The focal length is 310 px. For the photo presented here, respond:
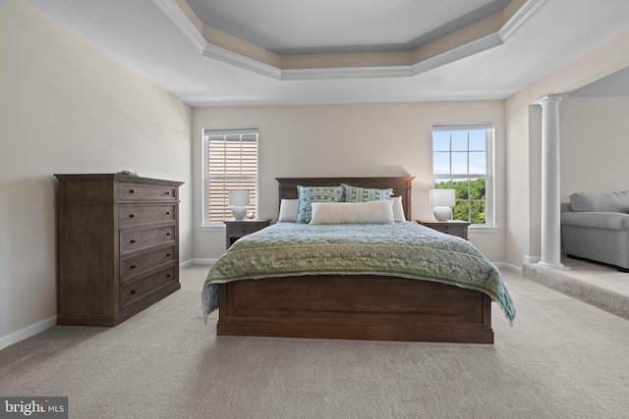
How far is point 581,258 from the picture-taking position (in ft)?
13.6

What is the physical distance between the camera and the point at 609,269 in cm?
362

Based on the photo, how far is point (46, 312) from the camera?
241 cm

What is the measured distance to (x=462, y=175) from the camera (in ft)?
15.4

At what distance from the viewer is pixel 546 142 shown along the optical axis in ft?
12.3

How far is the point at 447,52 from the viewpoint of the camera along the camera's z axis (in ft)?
10.6

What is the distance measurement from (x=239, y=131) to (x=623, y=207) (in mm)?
5476

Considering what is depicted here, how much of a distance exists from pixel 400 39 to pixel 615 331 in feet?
10.7

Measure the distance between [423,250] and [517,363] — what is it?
84 centimetres

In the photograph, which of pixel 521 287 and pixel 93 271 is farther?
pixel 521 287

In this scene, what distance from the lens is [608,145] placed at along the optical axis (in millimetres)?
4484

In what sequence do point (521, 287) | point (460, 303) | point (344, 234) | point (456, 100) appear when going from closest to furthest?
point (460, 303), point (344, 234), point (521, 287), point (456, 100)

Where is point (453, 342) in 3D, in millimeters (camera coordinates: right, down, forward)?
(954, 917, 2131)

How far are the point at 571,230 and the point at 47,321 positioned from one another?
230 inches

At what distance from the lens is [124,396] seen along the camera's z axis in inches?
61.2

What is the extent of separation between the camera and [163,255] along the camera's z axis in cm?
325

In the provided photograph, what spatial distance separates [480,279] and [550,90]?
2.90 m

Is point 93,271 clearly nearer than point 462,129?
Yes

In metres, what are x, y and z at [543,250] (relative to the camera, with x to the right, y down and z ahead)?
(2.80, 0.51, 3.81)

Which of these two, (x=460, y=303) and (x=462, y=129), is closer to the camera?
(x=460, y=303)

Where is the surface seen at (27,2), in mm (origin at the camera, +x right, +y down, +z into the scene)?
(-2093, -1510, 2262)

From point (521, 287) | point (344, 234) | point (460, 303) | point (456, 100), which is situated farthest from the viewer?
point (456, 100)

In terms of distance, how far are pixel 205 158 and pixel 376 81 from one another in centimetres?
282
